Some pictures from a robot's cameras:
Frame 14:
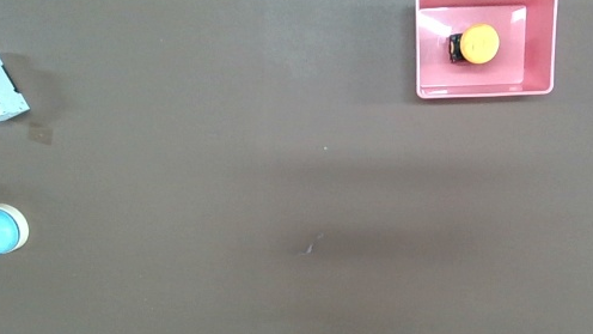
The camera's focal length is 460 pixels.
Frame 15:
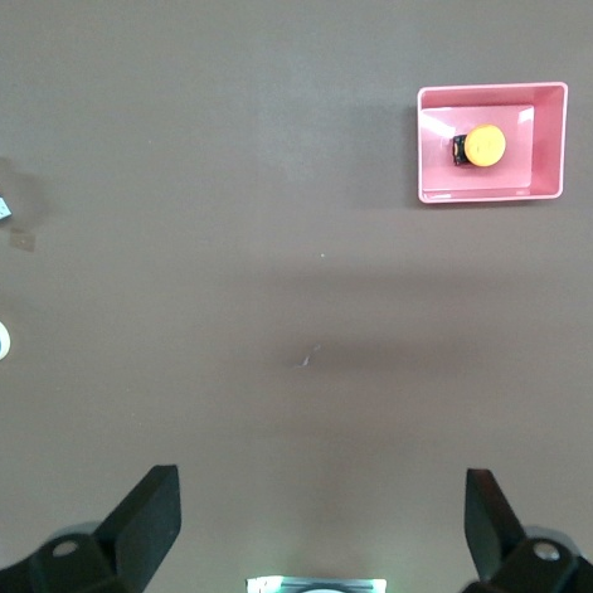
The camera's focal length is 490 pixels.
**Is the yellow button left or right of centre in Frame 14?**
Right.

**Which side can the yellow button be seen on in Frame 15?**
Right.

